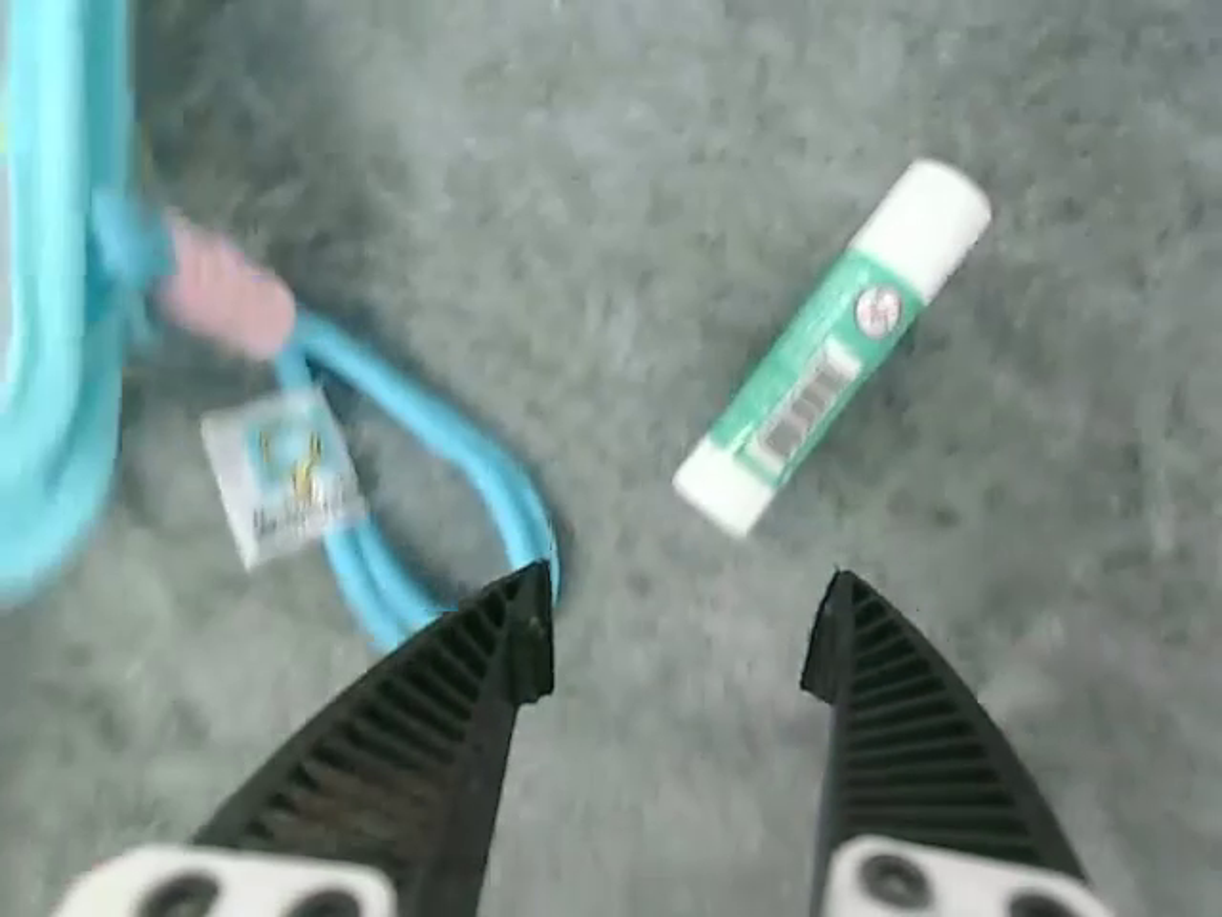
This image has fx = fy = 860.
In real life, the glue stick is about 90 mm long.
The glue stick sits 182 mm from the camera.
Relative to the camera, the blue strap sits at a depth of 194 mm.
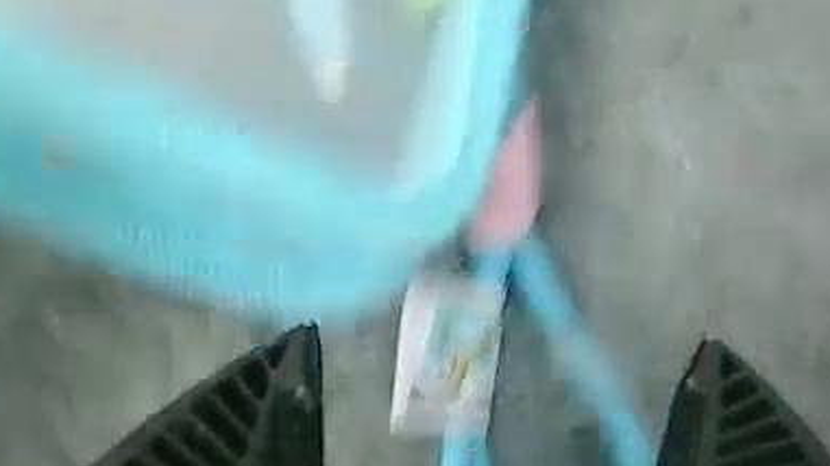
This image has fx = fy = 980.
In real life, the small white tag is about 36 mm long.
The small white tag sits 216 mm from the camera.
